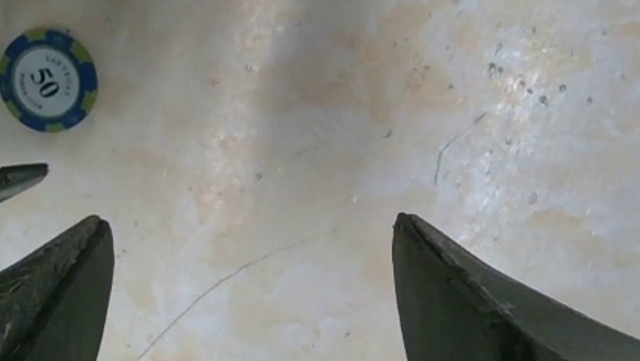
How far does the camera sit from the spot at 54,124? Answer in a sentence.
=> The depth of the spot at 54,124 is 24.9 cm.
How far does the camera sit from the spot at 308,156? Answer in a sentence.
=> The depth of the spot at 308,156 is 24.7 cm.
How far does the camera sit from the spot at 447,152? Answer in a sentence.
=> The depth of the spot at 447,152 is 24.3 cm.
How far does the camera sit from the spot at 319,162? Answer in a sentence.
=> The depth of the spot at 319,162 is 24.8 cm.
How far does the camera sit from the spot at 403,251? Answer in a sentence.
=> The depth of the spot at 403,251 is 14.4 cm.
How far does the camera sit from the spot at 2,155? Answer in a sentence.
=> The depth of the spot at 2,155 is 25.6 cm.
